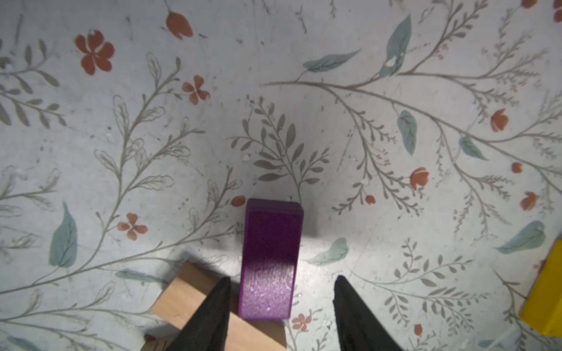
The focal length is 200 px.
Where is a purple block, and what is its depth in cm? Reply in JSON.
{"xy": [269, 258], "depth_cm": 9.6}
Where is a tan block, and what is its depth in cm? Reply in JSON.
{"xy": [188, 292], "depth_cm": 9.9}
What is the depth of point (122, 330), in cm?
11.6
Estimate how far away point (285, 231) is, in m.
0.095
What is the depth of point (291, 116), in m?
0.100
